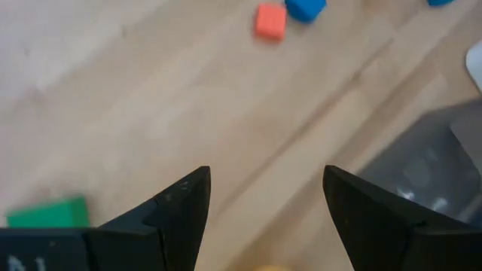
With y pointing up, when moving the mouse from the red block at (270, 22) to the green block at (45, 213), is the vertical offset positive or negative?

negative

If the green block at (45, 213) is handed over to where the red block at (270, 22) sits, which way does it travel in the image, left or right?

right

In image pixel coordinates, with x growing rightward, does the red block at (270, 22) have a larger x value than the green block at (45, 213)?

yes

